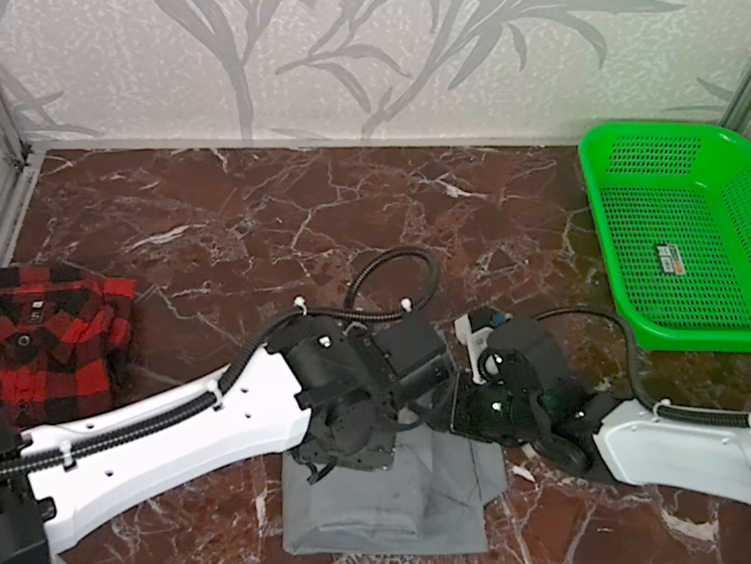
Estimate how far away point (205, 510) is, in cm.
86.7
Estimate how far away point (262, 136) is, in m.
1.282
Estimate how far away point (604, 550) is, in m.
0.844
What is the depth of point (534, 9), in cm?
109.7
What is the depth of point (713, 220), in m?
1.145
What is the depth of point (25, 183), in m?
1.231
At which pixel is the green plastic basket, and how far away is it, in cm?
(702, 252), 110.9 cm
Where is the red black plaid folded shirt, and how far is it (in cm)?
(1, 337), 90.9 cm
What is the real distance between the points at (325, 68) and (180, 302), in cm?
43.1
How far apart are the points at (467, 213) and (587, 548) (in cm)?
50.2
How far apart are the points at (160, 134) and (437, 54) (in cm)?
49.2
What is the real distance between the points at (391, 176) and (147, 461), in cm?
80.9
